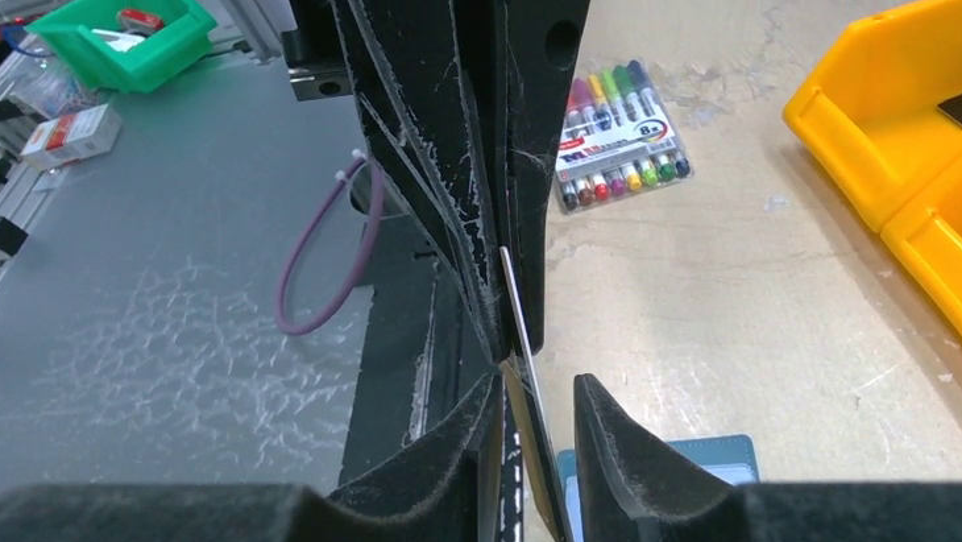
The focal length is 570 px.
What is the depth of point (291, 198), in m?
0.50
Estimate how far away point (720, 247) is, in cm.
37.6
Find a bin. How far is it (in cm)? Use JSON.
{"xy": [135, 70], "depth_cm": 62.7}
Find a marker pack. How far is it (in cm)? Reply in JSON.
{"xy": [623, 156], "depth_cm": 42.5}
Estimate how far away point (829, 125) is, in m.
0.36
